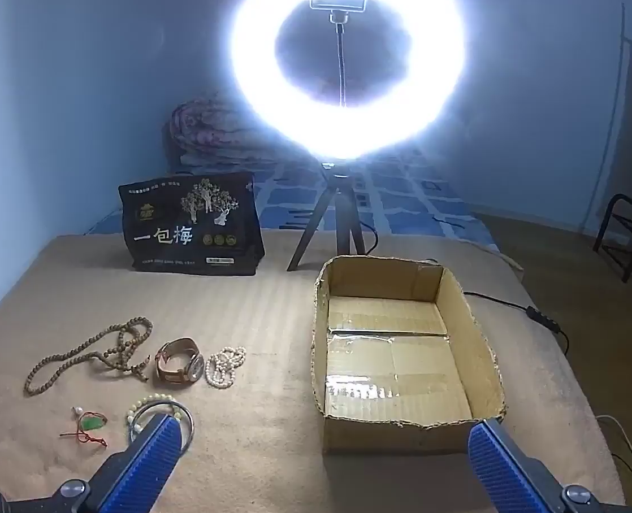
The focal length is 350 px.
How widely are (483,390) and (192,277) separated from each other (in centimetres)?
45.4

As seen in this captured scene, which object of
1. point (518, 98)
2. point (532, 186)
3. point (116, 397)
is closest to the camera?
point (116, 397)

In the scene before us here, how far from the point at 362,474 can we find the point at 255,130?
3.729 feet

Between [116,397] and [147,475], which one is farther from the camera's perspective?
[116,397]

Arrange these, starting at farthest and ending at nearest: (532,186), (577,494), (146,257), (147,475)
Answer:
(532,186) → (146,257) → (147,475) → (577,494)

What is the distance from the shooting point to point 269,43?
15.29 inches

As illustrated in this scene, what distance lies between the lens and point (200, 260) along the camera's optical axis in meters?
0.543

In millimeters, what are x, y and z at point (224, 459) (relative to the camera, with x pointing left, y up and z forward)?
(86, -182, 270)

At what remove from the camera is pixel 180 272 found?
55.3 centimetres

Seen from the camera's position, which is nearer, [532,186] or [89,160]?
[89,160]

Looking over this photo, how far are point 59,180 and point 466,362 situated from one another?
0.904m

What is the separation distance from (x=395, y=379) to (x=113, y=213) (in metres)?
0.876

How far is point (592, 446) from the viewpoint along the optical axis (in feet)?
0.848

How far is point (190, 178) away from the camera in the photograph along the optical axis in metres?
0.502

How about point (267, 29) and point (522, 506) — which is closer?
point (522, 506)

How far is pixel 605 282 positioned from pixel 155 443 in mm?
1834

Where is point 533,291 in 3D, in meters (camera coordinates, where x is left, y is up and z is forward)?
(-0.833, -0.102, 1.139)

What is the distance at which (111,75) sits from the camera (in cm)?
78.3

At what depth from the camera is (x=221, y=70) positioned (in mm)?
1406

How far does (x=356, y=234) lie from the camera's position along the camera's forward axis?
56.4 centimetres

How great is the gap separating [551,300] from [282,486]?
4.088 ft

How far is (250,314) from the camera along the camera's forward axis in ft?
1.508

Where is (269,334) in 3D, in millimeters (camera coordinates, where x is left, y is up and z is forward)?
(59, -97, 424)
